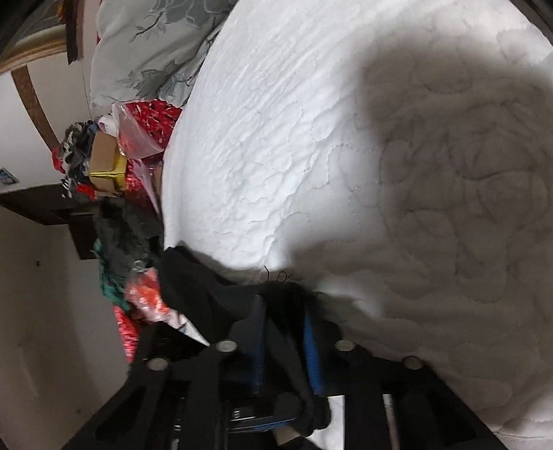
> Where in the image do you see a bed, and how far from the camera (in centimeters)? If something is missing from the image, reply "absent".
(351, 136), 8 centimeters
